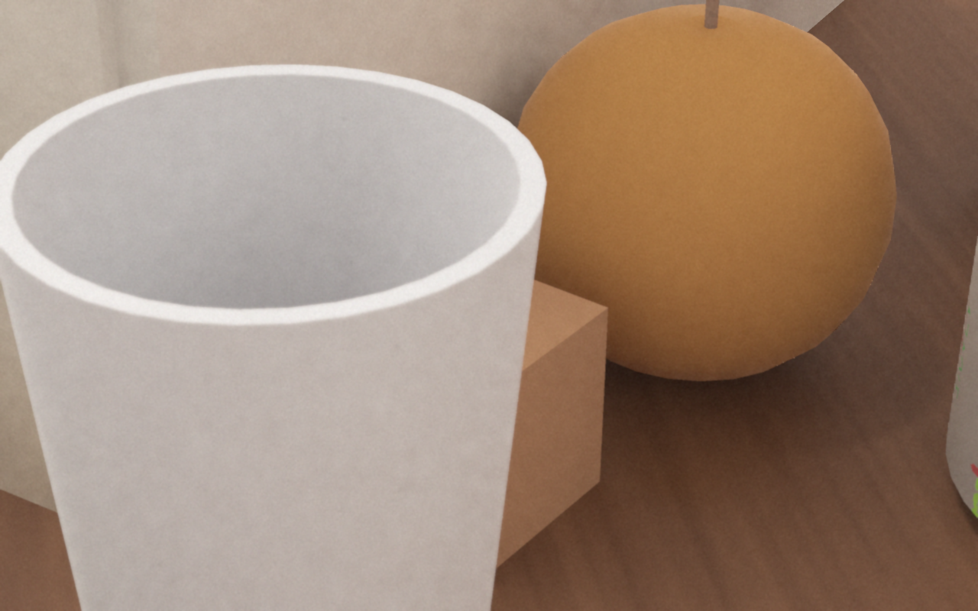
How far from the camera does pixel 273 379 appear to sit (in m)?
0.22

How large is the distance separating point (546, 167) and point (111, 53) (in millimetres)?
97

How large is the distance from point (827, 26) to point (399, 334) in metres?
0.37

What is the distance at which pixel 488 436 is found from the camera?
0.795ft

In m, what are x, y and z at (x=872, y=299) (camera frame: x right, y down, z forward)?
(0.083, -0.001, 0.434)

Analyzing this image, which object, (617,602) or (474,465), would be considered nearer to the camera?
(474,465)

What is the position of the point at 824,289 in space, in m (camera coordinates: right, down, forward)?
(0.062, -0.003, 0.374)

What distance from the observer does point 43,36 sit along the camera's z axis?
0.31 meters

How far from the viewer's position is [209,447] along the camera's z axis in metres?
0.22

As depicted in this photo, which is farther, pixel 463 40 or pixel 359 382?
pixel 463 40

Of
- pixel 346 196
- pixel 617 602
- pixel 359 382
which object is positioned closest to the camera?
pixel 359 382

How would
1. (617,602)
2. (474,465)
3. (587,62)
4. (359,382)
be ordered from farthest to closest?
(587,62) → (617,602) → (474,465) → (359,382)

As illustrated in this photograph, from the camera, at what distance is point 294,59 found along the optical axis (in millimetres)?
339

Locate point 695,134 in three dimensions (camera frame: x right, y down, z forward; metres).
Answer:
(0.037, -0.031, 0.363)

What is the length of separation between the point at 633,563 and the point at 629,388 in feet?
0.18

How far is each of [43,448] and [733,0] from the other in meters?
0.30

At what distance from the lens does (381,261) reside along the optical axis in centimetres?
27.7

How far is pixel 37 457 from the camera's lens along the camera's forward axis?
0.36 meters

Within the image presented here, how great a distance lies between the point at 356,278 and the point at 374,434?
0.06 metres

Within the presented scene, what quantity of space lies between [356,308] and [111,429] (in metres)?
0.03

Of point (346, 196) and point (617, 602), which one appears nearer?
point (346, 196)

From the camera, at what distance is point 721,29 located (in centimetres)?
38.0

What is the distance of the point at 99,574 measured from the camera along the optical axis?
24.7 centimetres
